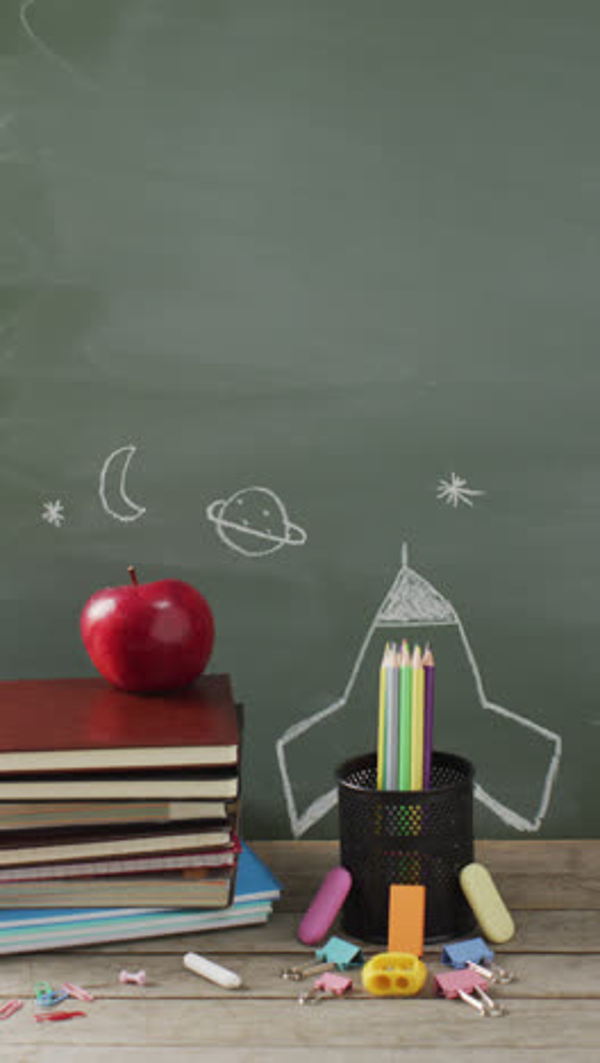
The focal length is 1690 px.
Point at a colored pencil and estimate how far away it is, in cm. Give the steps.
Location: (417, 718)
Endpoints: (417, 646), (417, 789)
Size in pixels = 789 - 646 = 143 px
Physical size ~ 7.9 cm
Distance = focal length * physical size / size in pixels = 1690 * 7.9 / 143 = 93.4 cm
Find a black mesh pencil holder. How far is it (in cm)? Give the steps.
Location: (405, 846)
Endpoints: (428, 941), (435, 752)
Size in pixels = sqrt((435 - 428)**2 + (941 - 752)**2) = 189 px
Physical size ~ 10.4 cm
Distance = focal length * physical size / size in pixels = 1690 * 10.4 / 189 = 93.0 cm
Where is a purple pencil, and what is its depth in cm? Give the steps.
Location: (428, 716)
Endpoints: (426, 789), (428, 646)
Size in pixels = sqrt((428 - 426)**2 + (789 - 646)**2) = 143 px
Physical size ~ 7.9 cm
Distance = focal length * physical size / size in pixels = 1690 * 7.9 / 143 = 93.4 cm
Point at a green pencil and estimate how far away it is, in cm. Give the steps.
Location: (405, 718)
Endpoints: (405, 641), (405, 789)
Size in pixels = 789 - 641 = 148 px
Physical size ~ 8.2 cm
Distance = focal length * physical size / size in pixels = 1690 * 8.2 / 148 = 93.6 cm
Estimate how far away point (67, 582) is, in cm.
110.8
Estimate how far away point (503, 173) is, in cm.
109.0
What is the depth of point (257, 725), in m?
1.111
